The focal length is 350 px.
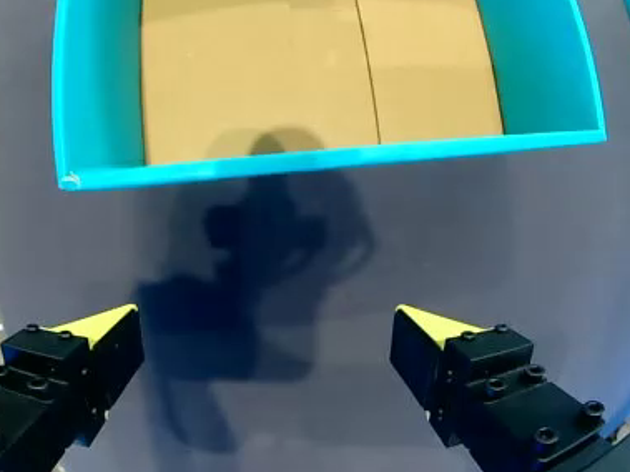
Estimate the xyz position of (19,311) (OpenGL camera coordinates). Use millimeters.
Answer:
(-329, -105, -291)

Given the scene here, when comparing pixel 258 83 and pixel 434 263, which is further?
pixel 434 263

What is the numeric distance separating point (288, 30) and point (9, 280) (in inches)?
15.93

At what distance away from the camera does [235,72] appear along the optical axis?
0.921 feet

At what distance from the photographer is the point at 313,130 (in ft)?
0.98

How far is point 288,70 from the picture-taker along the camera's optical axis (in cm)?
28.7

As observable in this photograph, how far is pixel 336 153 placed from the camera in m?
0.17

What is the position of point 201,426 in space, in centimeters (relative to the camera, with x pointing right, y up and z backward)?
(-11.7, -22.0, -34.2)

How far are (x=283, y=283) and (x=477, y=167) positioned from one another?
0.23m

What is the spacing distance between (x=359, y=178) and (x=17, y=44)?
1.313 ft

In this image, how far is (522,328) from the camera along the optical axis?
375 millimetres

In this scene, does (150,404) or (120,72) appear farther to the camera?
(150,404)

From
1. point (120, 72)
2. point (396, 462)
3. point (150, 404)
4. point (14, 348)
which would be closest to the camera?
point (14, 348)

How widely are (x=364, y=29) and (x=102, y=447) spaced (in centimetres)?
57.7

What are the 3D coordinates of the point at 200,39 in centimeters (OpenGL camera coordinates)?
(-10.1, 17.7, -26.9)

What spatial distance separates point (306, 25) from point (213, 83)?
10.3cm

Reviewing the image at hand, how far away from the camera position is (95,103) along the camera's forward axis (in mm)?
180

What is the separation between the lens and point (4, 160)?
26.0cm

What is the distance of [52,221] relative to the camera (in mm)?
281

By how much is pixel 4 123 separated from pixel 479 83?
514mm

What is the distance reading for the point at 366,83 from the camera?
0.980 feet

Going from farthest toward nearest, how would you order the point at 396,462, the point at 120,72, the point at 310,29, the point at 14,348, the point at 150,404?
the point at 396,462 → the point at 150,404 → the point at 310,29 → the point at 120,72 → the point at 14,348

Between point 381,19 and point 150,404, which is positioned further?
point 150,404
